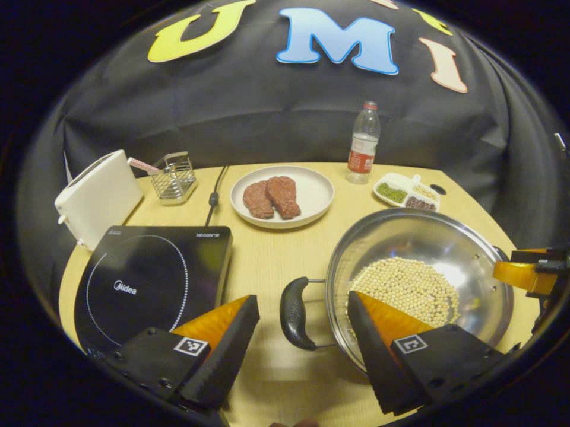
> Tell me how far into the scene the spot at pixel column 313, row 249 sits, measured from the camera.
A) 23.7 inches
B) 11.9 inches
B) 11.9 inches
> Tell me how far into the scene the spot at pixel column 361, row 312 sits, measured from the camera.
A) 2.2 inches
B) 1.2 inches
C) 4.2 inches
C) 4.2 inches
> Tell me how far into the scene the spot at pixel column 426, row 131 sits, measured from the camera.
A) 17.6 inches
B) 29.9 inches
A) 17.6 inches
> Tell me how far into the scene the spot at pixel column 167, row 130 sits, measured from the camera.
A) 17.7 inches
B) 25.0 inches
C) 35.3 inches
A) 17.7 inches
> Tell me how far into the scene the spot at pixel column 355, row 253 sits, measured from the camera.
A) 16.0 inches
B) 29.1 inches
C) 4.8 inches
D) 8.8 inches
D) 8.8 inches
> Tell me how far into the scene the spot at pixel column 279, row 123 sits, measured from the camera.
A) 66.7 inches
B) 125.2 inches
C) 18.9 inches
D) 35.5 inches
C) 18.9 inches
